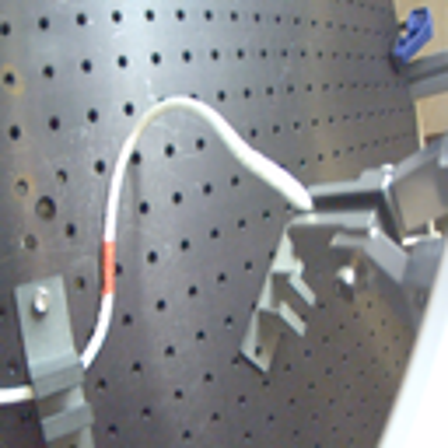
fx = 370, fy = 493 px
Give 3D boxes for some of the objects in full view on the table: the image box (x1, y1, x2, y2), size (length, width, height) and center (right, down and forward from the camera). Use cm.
gray cable clip bracket: [242, 231, 315, 374], [8.1, 3.4, 2.9], [4.7, 4.8, 27.9] cm

